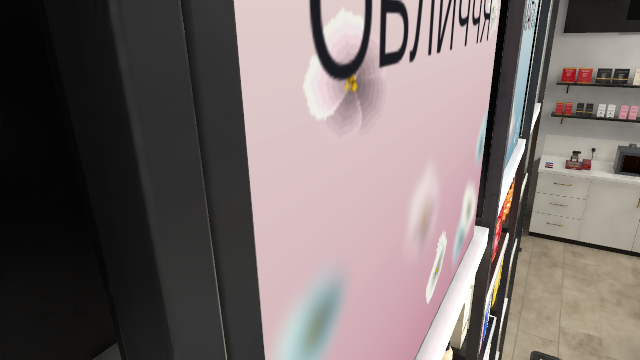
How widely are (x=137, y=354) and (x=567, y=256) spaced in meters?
5.304

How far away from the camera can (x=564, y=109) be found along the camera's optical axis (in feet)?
16.007

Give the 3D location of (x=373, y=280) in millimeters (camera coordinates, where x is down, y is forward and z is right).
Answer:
(79, 327, 42)

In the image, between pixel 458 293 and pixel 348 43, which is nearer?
pixel 348 43

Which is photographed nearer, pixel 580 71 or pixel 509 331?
pixel 509 331

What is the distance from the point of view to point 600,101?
15.354 feet

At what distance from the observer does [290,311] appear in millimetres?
218

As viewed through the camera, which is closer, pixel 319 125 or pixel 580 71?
pixel 319 125

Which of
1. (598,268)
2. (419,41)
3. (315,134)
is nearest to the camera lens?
(315,134)

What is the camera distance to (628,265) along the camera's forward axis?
437.7cm

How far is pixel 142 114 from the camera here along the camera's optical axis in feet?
0.289

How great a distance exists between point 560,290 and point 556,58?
259.8 centimetres

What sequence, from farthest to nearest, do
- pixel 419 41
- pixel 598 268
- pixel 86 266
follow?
pixel 598 268 > pixel 86 266 > pixel 419 41

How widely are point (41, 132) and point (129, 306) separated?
1.346ft

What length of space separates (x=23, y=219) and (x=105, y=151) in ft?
1.406

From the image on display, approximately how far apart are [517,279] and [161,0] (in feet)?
15.388

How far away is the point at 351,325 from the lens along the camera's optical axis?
0.983ft

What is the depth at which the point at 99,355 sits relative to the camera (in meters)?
0.534

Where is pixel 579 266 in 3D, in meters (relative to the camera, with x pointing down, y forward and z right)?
(0.911, 4.382, 2.734)

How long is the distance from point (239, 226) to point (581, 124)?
5667 mm

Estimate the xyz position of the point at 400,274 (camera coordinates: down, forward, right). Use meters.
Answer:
(0.089, 0.392, 0.076)

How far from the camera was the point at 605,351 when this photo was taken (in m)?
3.257

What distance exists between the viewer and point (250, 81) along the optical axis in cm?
16.2
